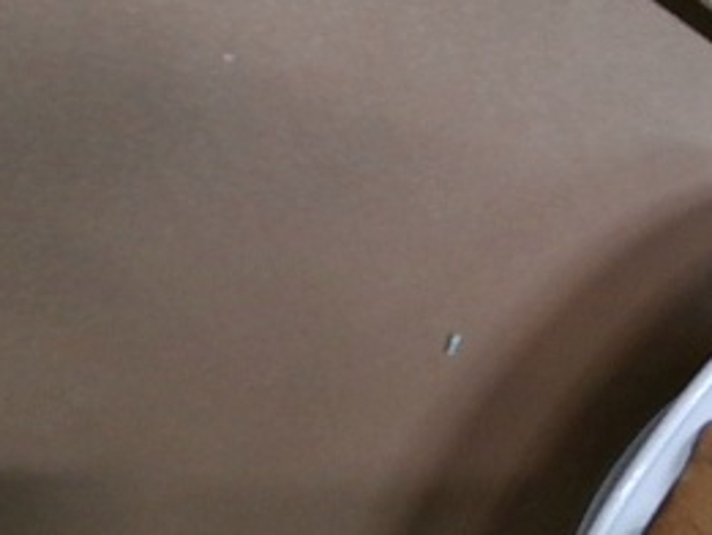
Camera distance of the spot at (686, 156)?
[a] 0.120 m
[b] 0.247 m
[b]
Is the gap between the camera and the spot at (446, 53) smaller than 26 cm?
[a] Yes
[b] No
[a]
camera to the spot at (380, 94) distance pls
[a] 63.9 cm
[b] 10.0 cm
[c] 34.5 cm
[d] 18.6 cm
[d]
